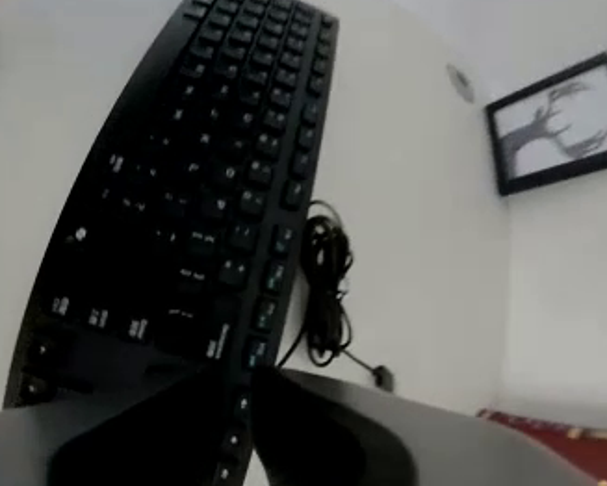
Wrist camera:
Question: What's the range from the camera to the keyboard at 205,171?
Answer: 13.0 cm

Question: Find the distance between the keyboard at 205,171 and point 322,84.
Answer: 11.3 cm

Question: Could you estimate how far point 231,141 is from the camera?
Answer: 13.9 cm

Question: In this picture, how far from the camera is point 130,62?
Answer: 12.8 cm

Question: Now find how far point 377,89 is from point 231,141.
Answer: 17.7 cm

